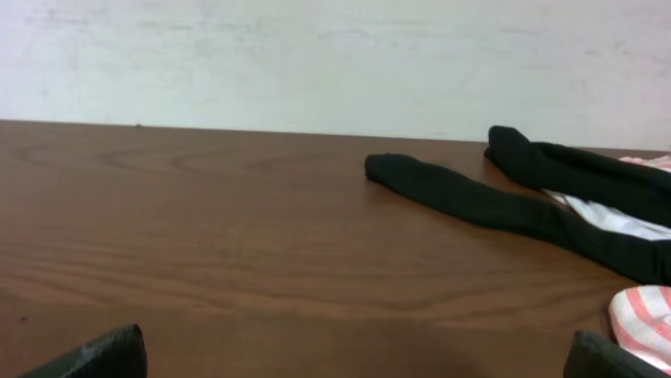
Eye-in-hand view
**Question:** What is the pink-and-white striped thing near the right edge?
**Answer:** It looks like a piece of striped fabric, perhaps part of a garment.

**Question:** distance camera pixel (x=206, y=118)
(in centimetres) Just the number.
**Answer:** 61.6

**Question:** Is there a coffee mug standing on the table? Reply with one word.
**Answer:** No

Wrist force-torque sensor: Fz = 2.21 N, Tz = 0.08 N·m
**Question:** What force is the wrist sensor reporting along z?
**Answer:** 2.21 N

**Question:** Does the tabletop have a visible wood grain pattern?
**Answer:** Yes, it does.

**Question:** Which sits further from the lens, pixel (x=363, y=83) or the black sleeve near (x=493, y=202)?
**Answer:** pixel (x=363, y=83)

